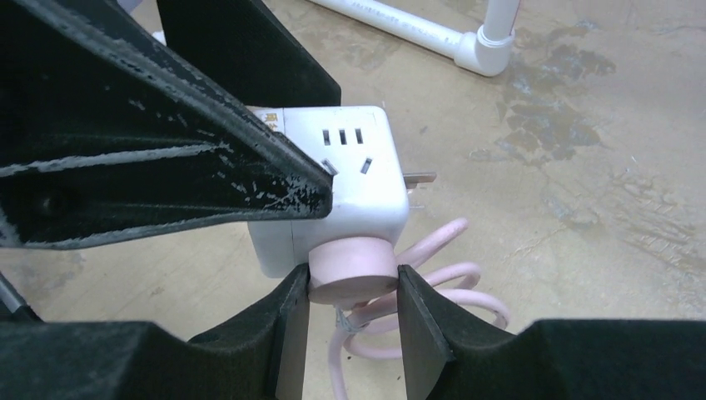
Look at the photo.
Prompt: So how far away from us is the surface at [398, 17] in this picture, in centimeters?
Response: ~38.6 centimeters.

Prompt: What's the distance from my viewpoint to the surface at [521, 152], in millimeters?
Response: ~333 millimeters.

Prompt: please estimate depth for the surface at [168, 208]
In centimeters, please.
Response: ~10.2 centimeters.

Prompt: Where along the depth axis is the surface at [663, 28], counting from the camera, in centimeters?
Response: ~35.5 centimeters.

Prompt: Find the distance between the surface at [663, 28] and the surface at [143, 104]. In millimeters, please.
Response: ~471 millimeters.

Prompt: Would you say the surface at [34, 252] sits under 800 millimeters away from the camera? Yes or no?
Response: Yes.

